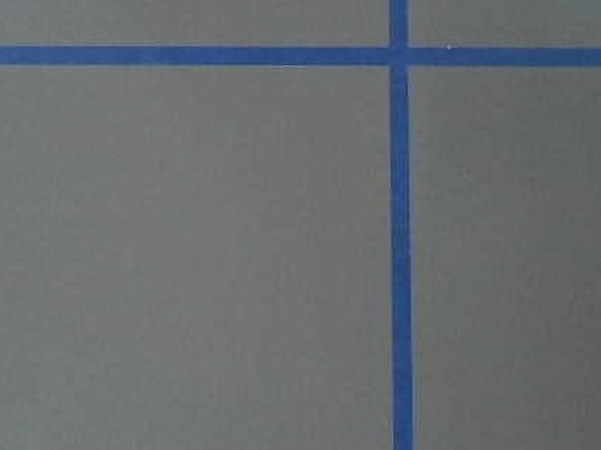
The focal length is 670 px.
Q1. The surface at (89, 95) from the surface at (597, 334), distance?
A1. about 29.3 centimetres

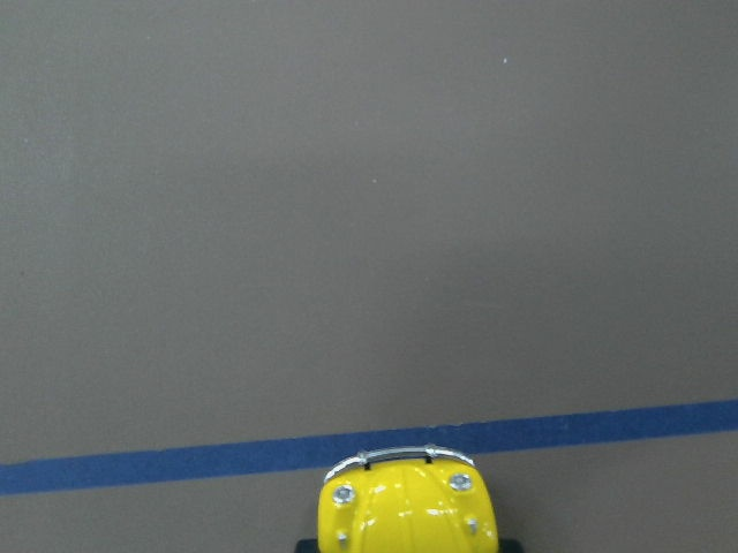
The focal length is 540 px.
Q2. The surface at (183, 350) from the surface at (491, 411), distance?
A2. about 10.7 centimetres

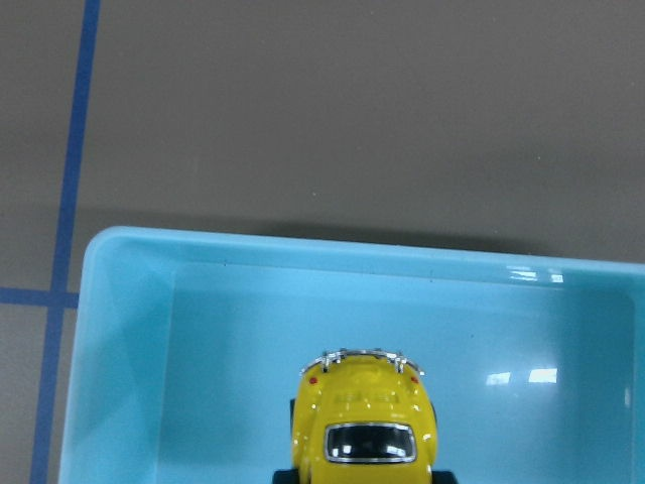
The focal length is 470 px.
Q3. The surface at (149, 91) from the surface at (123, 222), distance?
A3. about 9.0 centimetres

